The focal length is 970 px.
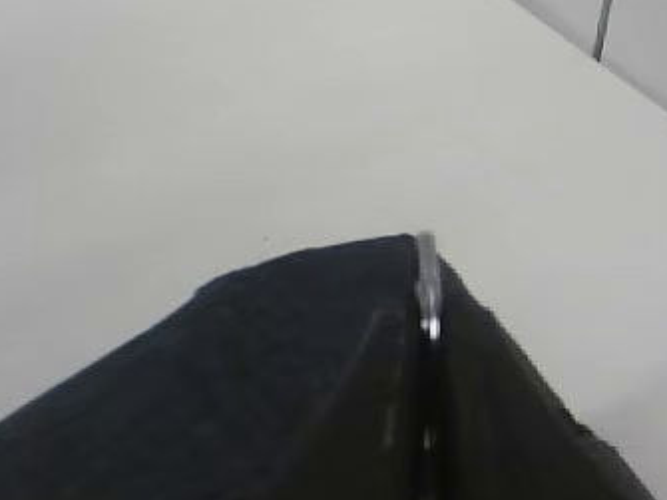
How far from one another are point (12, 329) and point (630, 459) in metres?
0.250

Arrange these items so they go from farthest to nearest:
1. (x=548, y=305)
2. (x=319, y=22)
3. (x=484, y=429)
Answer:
(x=319, y=22) → (x=548, y=305) → (x=484, y=429)

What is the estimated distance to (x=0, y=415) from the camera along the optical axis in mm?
395

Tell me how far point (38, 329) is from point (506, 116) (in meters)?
0.237

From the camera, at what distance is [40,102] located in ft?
1.690

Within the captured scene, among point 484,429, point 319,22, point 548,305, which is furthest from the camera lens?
point 319,22

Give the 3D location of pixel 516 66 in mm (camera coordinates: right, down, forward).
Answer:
(98, -98, 510)

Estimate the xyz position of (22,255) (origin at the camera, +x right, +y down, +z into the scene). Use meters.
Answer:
(-0.134, 0.002, 0.448)

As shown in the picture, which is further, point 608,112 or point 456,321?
point 608,112

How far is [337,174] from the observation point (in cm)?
46.5

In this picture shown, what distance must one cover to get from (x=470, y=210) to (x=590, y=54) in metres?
0.136

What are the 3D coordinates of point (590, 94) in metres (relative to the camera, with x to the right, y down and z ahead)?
(0.133, -0.080, 0.491)

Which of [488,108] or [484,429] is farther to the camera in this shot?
[488,108]

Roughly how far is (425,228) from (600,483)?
14.22 inches

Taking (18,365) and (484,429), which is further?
(18,365)

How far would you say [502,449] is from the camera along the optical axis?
8.5 cm

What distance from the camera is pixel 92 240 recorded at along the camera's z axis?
450mm

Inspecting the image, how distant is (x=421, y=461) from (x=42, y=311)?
353mm

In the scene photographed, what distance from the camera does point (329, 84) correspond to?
510mm

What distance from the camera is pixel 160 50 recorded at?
0.538m

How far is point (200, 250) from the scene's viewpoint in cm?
44.1

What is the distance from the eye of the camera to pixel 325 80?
1.682ft

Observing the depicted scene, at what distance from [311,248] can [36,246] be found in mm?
121
